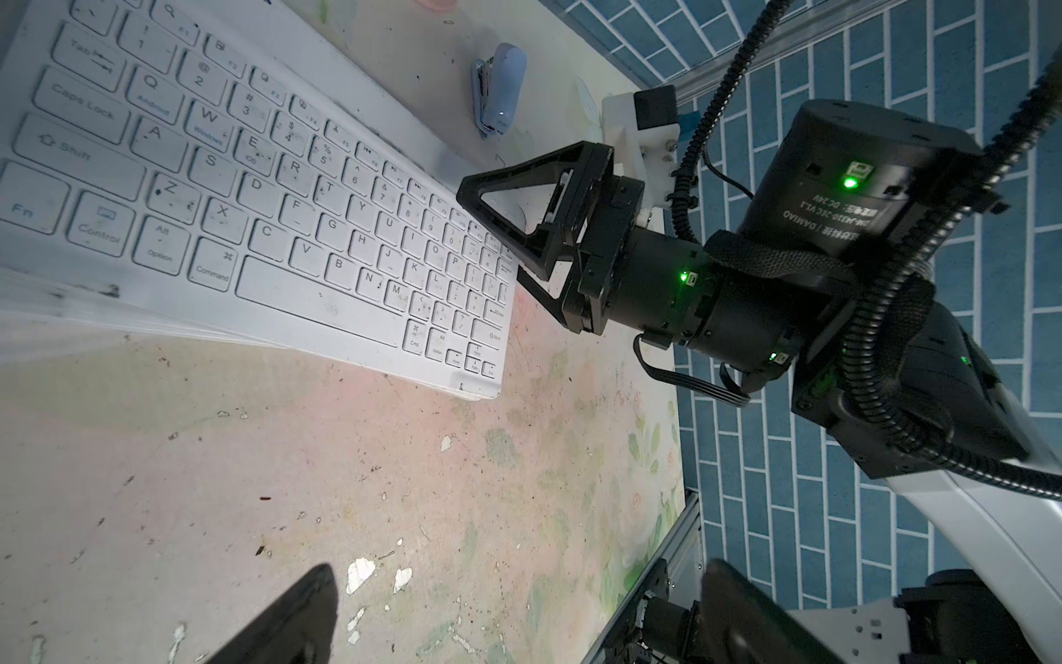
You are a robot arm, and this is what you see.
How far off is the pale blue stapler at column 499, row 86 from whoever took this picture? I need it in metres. 0.308 metres
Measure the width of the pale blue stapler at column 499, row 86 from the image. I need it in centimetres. 4.4 centimetres
